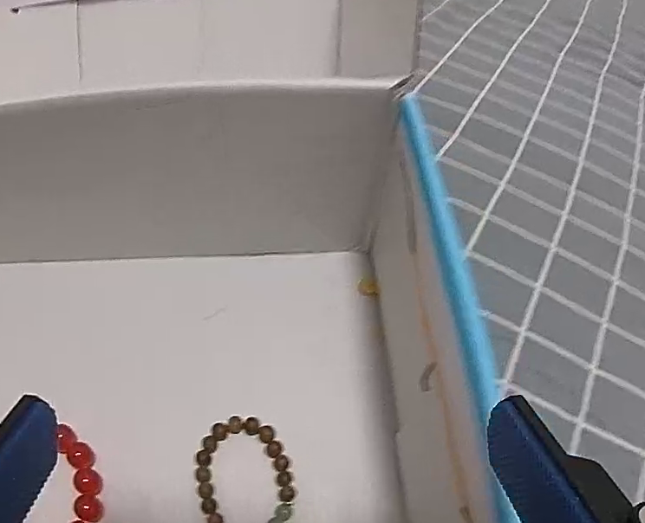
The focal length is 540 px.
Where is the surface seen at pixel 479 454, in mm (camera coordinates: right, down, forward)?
(47, 57, 146)

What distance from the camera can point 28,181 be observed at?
0.804 feet

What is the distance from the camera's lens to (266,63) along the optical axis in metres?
0.43

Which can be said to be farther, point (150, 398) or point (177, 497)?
point (150, 398)

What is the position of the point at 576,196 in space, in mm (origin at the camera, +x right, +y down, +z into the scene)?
(191, -48, 368)

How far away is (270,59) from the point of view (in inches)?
16.79

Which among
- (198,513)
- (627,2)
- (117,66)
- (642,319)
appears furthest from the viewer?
(627,2)

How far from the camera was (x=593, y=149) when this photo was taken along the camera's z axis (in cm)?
40.9

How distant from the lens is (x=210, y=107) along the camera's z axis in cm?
22.5

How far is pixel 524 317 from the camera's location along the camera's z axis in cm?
29.8

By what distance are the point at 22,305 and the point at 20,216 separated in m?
0.06

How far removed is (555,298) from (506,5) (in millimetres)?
428

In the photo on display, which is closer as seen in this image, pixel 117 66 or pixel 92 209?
pixel 92 209

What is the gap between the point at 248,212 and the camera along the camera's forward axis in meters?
0.28

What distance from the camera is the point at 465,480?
0.517ft

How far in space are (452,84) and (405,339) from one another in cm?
29.3

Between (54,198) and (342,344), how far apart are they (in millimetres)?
173

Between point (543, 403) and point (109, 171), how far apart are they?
25.7 centimetres

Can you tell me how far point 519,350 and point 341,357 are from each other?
0.335ft

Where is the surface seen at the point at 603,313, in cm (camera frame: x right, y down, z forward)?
(17.8, 3.3, 30.4)

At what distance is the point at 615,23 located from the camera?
579 millimetres

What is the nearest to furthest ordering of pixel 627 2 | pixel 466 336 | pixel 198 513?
1. pixel 466 336
2. pixel 198 513
3. pixel 627 2
